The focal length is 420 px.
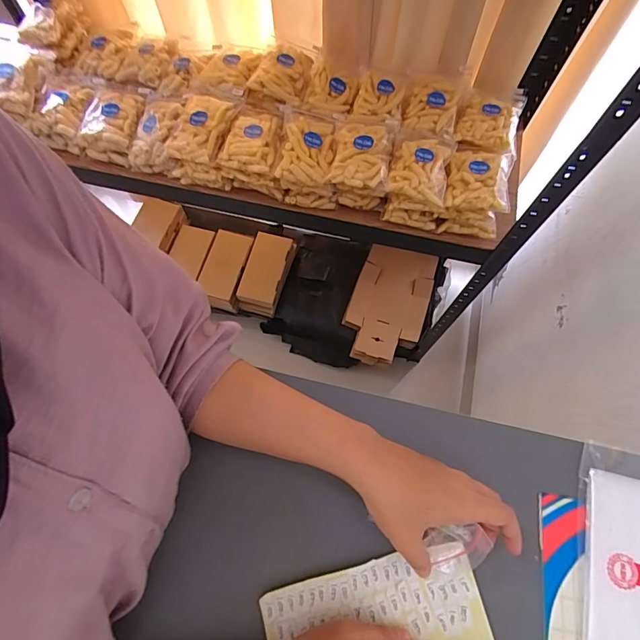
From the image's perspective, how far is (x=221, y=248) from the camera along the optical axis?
118.9 cm

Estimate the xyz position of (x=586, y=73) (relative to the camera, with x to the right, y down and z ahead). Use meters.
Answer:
(0.479, -0.442, 0.748)

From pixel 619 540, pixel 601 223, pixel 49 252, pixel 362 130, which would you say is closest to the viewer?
pixel 49 252

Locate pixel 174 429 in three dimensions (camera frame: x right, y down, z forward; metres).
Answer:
(-0.102, 0.076, 0.292)

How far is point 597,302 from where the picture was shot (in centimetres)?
68.5

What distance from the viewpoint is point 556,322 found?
799mm

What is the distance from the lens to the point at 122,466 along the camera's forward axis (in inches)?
9.35

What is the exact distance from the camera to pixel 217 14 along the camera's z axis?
79.3cm

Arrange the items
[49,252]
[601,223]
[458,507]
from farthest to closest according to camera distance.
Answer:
[601,223] > [458,507] > [49,252]

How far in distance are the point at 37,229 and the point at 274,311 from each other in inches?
38.75

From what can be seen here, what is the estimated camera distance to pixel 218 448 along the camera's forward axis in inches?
13.94

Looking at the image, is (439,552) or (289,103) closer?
(439,552)

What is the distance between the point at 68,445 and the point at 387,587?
252 millimetres

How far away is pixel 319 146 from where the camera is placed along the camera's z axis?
0.630 metres

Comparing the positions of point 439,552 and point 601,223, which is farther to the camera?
point 601,223

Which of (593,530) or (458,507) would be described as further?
(593,530)

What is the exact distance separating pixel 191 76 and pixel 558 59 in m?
0.610

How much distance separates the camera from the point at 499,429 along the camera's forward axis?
0.372 m

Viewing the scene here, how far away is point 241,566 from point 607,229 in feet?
2.459

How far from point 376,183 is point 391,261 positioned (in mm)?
650

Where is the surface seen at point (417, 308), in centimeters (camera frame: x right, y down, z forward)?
(28.3, -3.4, 120.6)

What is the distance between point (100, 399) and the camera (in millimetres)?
225

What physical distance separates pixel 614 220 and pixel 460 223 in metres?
0.268
